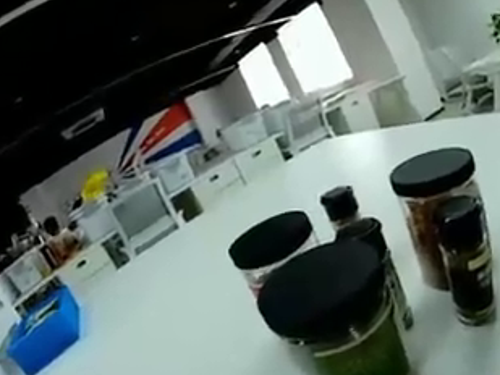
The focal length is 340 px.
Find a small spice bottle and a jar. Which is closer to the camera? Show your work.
Small spice bottle: pixel (466, 254), depth ≈ 23.4 cm
Jar: pixel (326, 303), depth ≈ 18.7 cm
Compare the depths: 18.7 < 23.4
Closer: jar
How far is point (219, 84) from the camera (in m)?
6.253
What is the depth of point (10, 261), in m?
1.859
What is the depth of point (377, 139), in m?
1.035
